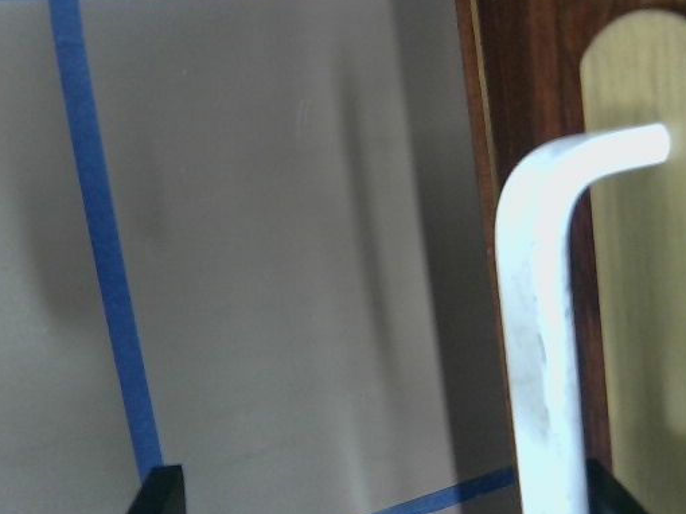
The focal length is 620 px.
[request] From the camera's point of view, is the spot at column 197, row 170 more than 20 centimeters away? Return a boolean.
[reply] True
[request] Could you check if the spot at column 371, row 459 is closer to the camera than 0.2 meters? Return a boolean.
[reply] False
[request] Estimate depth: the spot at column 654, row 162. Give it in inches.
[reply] 5.7 inches.
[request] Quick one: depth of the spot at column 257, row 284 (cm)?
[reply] 25.5 centimeters.
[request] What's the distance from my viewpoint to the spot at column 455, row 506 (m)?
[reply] 0.305 meters.
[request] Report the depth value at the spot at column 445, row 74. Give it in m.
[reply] 0.277 meters.
